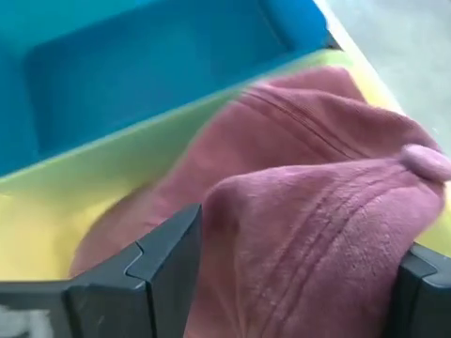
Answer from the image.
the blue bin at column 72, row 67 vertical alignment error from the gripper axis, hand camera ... Up: 4.6 centimetres
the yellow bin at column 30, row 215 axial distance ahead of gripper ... 9.0 centimetres
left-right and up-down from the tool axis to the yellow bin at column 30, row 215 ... Left: 15.7 centimetres; down: 4.8 centimetres
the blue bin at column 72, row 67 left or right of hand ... Left
